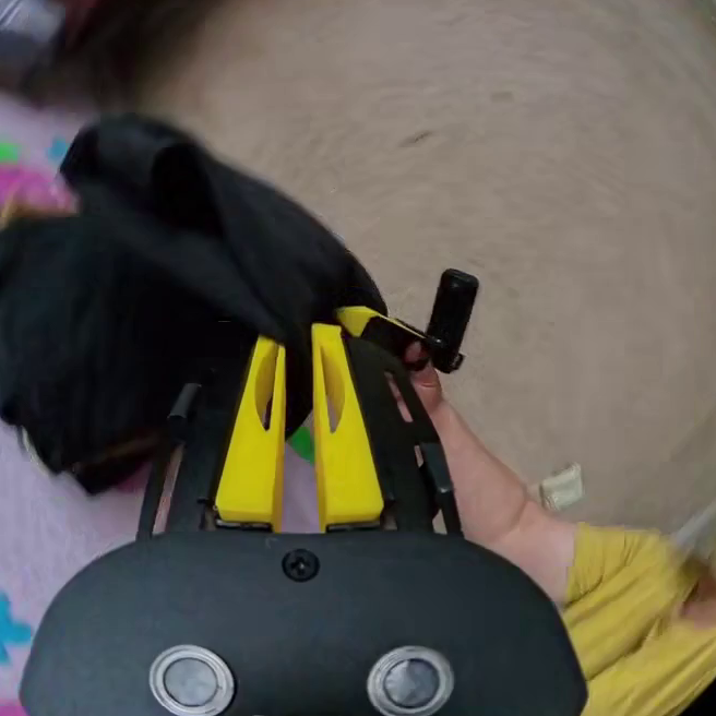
[request] depth of the spot at 522,334
[A] 29.8 centimeters
[B] 17.5 centimeters
[C] 10.2 centimeters
[D] 50.9 centimeters
[reply] D
[request] What's the camera's distance to the spot at 224,139?
[A] 52.3 centimeters
[B] 24.3 centimeters
[C] 11.3 centimeters
[reply] A
[request] How far into the scene is the spot at 307,155, counting from the camera?
[A] 121.5 centimeters
[B] 50.0 centimeters
[C] 78.0 centimeters
[D] 189.2 centimeters
[reply] B
